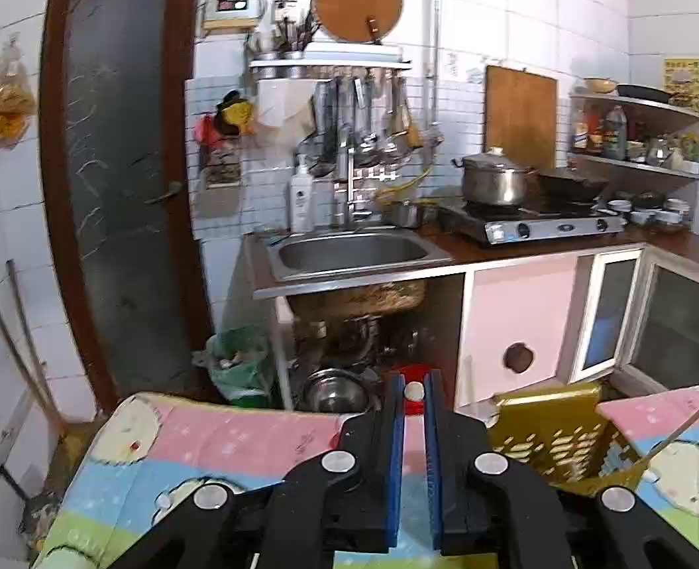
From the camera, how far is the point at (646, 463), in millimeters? Approx. 257 mm.
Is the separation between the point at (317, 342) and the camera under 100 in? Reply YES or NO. YES.
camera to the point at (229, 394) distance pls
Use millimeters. Approx. 1247 mm.
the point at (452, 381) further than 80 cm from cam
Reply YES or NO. YES.
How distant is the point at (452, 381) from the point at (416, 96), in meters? Approx. 1.095 m.
